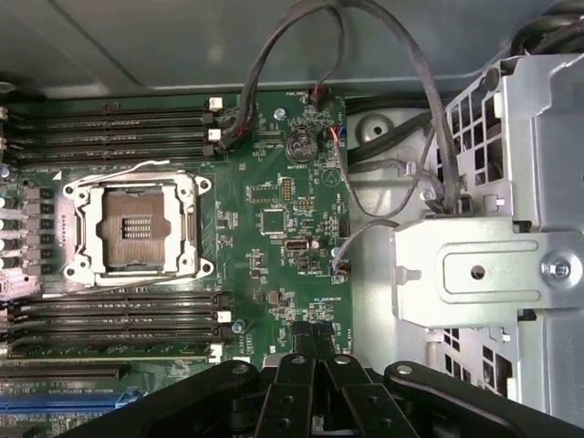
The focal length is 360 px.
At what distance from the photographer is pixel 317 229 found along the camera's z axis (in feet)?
0.793

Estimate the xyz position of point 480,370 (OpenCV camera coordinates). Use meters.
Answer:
(0.104, 0.081, 0.195)

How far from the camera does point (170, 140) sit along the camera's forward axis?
24.2 cm

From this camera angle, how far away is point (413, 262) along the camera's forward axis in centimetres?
15.9

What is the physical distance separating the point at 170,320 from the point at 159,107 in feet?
0.476

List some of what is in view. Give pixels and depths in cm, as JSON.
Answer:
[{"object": "empty CPU socket", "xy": [137, 224], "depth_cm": 24.2}]

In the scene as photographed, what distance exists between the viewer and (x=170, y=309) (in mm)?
238

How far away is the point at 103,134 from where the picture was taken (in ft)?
0.799

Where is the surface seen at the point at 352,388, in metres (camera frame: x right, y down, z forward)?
(0.016, 0.042, 0.090)

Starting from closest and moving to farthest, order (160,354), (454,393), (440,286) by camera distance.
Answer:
(454,393)
(440,286)
(160,354)

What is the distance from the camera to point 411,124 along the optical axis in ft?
0.828

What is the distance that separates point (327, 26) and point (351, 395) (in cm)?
16.5

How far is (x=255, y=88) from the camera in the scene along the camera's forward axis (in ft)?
0.603

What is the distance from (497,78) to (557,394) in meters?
0.149

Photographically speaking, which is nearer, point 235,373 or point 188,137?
point 235,373

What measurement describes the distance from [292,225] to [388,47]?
0.396 ft

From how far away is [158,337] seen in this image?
0.784 ft

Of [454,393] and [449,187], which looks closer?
[454,393]
